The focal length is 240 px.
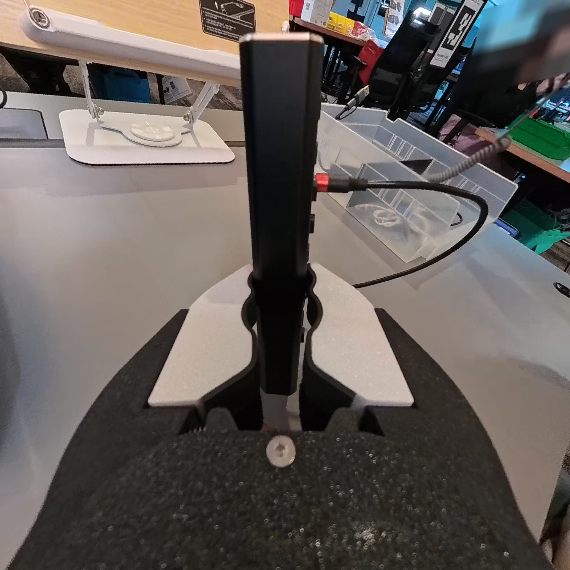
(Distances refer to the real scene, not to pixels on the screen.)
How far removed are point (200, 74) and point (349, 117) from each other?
0.903 ft

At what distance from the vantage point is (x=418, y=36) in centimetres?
208.3

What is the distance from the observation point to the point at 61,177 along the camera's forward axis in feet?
0.91

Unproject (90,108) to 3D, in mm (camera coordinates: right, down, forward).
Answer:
(-270, -245, 332)

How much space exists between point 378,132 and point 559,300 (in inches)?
17.09

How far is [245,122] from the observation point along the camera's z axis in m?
0.08

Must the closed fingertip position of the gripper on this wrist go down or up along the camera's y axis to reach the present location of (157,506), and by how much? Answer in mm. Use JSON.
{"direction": "down", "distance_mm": 49}

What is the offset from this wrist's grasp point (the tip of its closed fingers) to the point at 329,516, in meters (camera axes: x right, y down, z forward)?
(0.009, 0.049, -0.102)

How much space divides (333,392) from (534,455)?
0.27m

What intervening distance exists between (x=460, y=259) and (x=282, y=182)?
0.42 m

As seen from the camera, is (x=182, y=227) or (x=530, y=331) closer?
(x=182, y=227)

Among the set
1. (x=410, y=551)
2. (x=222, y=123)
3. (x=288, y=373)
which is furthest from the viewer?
(x=222, y=123)

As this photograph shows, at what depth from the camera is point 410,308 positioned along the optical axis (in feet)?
0.93

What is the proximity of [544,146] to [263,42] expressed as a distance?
1.86 meters

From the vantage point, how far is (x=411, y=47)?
2157mm

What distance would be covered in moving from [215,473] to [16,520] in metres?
0.16

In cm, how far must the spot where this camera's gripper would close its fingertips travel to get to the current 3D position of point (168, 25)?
31.1

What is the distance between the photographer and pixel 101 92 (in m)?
1.68

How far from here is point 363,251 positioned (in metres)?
0.33

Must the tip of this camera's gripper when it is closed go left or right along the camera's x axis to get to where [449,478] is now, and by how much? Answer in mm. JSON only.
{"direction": "right", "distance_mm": 35}

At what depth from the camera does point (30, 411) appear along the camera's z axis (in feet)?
0.47

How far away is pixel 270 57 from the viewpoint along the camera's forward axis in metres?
0.07

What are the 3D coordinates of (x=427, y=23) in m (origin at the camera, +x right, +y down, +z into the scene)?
(1.207, -2.216, 2.027)

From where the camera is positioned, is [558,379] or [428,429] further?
[558,379]

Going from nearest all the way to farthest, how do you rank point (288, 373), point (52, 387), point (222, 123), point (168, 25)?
point (288, 373) → point (52, 387) → point (168, 25) → point (222, 123)

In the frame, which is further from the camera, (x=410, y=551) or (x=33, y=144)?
(x=33, y=144)

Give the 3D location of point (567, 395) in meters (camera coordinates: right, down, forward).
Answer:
(0.305, 0.119, 0.258)
